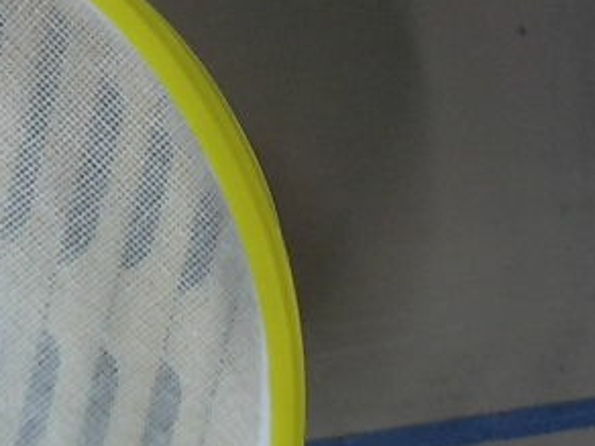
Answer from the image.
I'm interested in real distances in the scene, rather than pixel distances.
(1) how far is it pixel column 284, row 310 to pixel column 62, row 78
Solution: 2.9in.
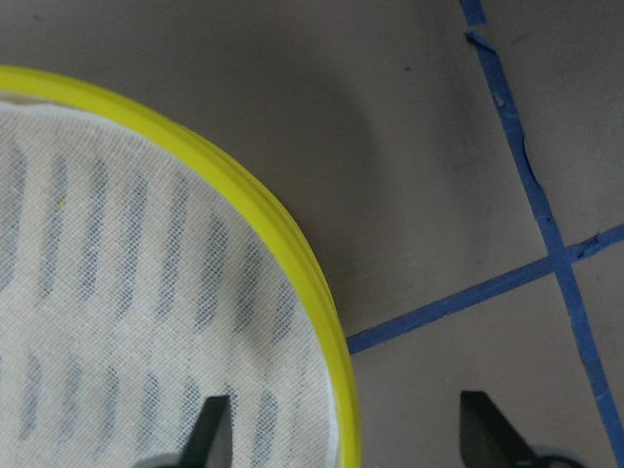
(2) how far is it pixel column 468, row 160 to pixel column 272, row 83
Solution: 4.4in.
